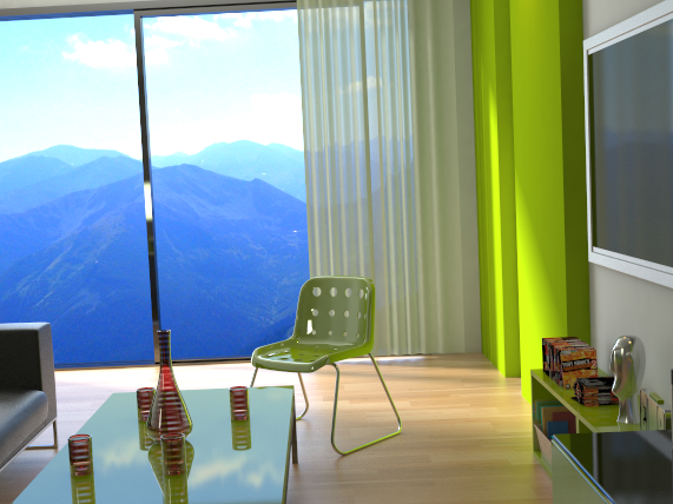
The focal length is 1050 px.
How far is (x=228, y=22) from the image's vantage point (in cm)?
1310

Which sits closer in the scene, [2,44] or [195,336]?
[2,44]

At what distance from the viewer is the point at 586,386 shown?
3.86 metres

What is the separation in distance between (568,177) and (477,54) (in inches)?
93.1

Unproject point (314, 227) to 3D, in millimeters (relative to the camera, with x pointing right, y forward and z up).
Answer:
(-152, 7012, 162)

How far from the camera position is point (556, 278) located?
4.83 metres

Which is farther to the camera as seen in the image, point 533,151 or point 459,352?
point 459,352

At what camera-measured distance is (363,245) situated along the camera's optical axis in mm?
6975

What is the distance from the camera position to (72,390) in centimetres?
644

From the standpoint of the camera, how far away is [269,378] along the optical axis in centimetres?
656

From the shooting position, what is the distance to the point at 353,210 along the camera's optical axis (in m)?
6.99

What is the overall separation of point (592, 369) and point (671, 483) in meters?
1.94

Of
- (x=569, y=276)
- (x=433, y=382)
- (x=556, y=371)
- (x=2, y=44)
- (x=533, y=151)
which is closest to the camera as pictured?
(x=556, y=371)

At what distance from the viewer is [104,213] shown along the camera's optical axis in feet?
42.9

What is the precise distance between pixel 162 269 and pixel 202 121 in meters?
1.94

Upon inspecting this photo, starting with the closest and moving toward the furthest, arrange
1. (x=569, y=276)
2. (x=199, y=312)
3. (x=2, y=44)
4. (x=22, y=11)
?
(x=569, y=276) → (x=22, y=11) → (x=2, y=44) → (x=199, y=312)

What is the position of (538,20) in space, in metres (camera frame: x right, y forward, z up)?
(0.94, 4.98, 1.09)

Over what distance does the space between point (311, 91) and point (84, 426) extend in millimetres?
3495

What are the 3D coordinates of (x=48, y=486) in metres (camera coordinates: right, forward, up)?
(-0.89, 3.20, -0.73)

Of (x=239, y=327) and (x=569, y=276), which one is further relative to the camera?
(x=239, y=327)

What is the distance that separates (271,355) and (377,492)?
3.59 feet

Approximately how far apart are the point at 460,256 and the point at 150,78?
7.19 metres

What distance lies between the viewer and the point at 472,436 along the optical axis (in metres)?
4.97
